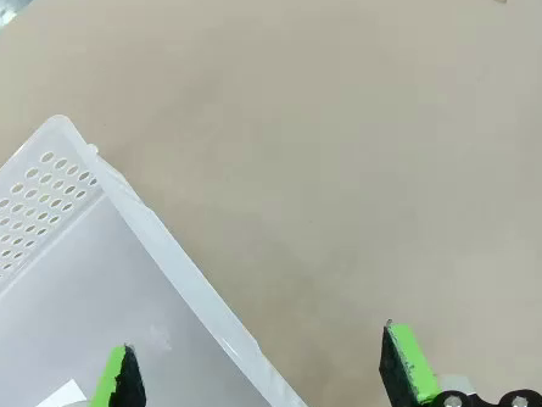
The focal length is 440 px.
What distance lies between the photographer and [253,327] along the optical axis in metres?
0.238

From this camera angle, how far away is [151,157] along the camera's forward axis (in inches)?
10.19

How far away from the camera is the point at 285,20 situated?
0.870ft

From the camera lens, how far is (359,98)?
25.3cm

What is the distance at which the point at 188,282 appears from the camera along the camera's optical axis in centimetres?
17.4

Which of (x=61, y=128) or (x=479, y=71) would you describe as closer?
(x=61, y=128)

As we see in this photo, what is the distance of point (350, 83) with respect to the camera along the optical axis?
0.255 m

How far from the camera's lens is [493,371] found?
0.221 meters

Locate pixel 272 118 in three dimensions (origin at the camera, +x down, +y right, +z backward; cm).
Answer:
(-5.0, 0.1, -25.6)

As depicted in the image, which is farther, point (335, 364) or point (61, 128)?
point (335, 364)

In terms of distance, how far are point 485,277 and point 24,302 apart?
285 millimetres

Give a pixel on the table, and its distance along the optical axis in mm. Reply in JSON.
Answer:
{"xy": [364, 152], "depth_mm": 248}

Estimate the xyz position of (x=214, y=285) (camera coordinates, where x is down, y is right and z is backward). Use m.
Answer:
(0.046, -0.031, -0.243)

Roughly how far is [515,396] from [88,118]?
0.893 ft

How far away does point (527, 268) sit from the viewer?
0.229 m

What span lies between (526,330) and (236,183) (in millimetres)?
194

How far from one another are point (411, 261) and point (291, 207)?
0.074m
